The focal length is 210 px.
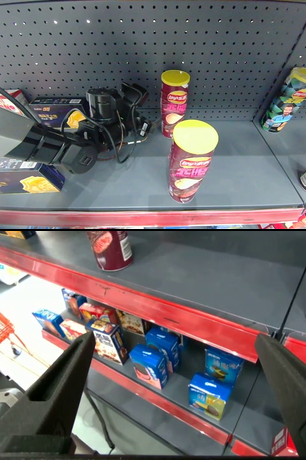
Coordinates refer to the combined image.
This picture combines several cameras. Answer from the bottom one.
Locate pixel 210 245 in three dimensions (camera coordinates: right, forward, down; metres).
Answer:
(0.106, 0.379, -0.186)

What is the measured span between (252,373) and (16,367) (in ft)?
5.593

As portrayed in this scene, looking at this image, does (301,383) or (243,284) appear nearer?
(301,383)

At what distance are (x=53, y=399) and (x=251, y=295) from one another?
279 millimetres

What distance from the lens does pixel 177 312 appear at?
29.9 cm

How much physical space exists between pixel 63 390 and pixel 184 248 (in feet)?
1.217

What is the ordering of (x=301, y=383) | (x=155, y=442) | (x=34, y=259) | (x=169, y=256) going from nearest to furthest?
(x=301, y=383), (x=169, y=256), (x=34, y=259), (x=155, y=442)

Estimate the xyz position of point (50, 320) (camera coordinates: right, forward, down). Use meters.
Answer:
(-0.389, 0.811, -0.096)

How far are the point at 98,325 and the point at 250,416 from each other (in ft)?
1.713

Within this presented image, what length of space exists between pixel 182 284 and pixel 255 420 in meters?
0.458

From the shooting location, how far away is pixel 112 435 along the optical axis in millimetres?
1244

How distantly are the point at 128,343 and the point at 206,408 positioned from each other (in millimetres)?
374

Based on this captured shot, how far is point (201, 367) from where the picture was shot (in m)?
0.687

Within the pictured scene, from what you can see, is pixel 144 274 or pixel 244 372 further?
pixel 244 372

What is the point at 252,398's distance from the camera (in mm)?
605

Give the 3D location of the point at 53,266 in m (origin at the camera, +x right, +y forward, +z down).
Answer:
(-0.197, 0.422, -0.158)

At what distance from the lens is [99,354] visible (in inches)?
30.02

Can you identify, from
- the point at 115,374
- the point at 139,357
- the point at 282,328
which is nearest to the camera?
the point at 282,328

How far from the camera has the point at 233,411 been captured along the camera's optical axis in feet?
1.939

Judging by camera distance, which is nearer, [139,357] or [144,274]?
[144,274]

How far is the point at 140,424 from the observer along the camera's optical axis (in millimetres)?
1025

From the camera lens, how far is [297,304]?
25.6cm

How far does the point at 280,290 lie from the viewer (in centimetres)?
27.7
